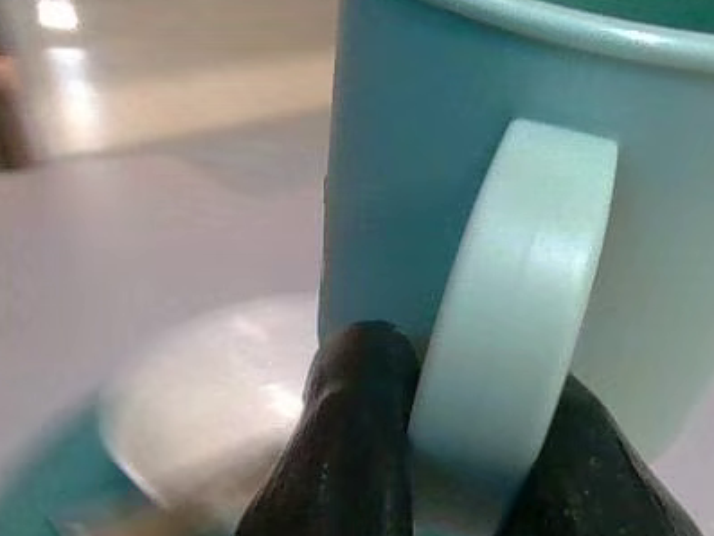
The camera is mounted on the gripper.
**Question:** distance between pixel (349, 443) and the pale handle at pixel (603, 193)?
**Answer:** 36 millimetres

**Question:** distance between pixel (207, 362) and pixel (671, 135)?
**Answer:** 277 millimetres

**Question:** distance between pixel (691, 72) and pixel (545, 306)?
**Answer:** 32 millimetres

**Question:** distance between pixel (601, 414) and pixel (497, 94)?
**Answer:** 38 millimetres

**Question:** Tell me the distance from the camera to the pale handle at pixel (603, 193).
**Answer:** 74 millimetres

